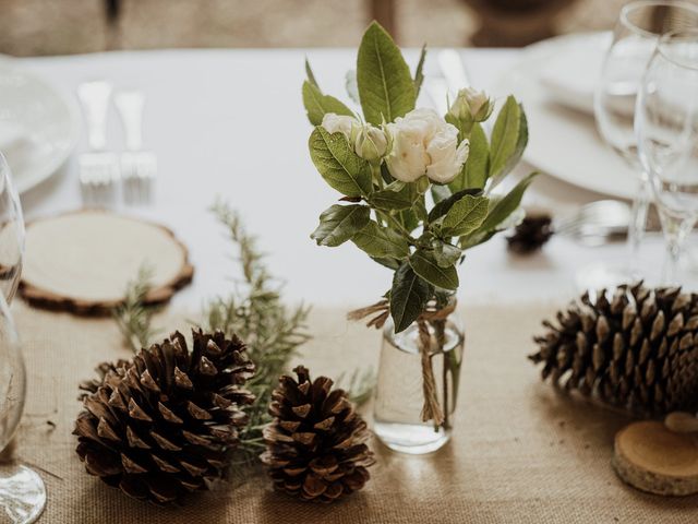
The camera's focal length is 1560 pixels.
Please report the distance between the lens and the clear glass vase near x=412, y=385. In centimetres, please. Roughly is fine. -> approx. 83 cm
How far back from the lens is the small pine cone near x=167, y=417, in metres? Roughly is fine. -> approx. 0.77 m
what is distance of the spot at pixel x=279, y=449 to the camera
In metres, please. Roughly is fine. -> approx. 0.80 m
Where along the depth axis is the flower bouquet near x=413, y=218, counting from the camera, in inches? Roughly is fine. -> approx. 31 in
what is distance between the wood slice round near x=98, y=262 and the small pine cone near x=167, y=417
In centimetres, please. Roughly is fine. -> approx. 23 cm
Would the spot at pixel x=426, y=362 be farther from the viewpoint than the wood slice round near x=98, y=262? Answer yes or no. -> no
